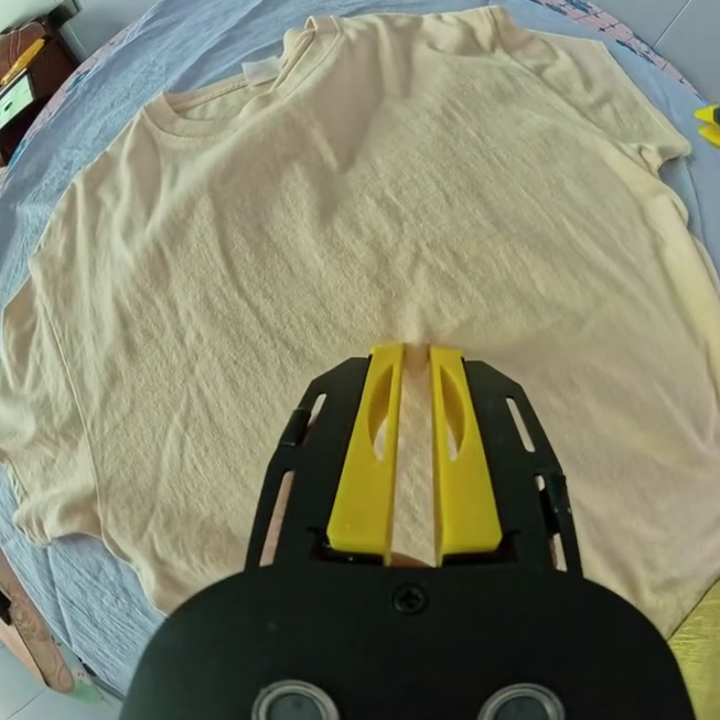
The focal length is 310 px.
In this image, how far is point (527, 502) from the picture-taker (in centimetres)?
6.3

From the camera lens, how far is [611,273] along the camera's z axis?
180 millimetres

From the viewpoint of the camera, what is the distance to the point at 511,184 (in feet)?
0.632

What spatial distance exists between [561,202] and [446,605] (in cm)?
26.3

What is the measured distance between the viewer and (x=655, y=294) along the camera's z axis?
17.6 centimetres

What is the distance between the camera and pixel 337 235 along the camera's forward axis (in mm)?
193

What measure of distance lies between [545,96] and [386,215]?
0.230 m

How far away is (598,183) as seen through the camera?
7.45 inches

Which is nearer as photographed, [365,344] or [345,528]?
[345,528]

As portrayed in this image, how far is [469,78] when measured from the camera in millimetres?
208

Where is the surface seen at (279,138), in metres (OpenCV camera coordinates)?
(-0.066, -0.162, 0.195)

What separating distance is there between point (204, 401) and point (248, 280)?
0.268ft

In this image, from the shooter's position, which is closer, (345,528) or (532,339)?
(345,528)

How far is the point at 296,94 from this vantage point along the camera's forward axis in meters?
0.198

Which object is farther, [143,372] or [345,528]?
[143,372]

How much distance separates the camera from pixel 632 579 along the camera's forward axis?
0.496 feet

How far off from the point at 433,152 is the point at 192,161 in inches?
7.56

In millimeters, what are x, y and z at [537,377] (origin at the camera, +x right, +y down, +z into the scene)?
(112, 12, 176)

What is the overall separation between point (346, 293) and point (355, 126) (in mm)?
139

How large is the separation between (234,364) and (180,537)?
0.126m

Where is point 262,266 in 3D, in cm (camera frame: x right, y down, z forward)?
(-6.4, -6.0, 19.3)
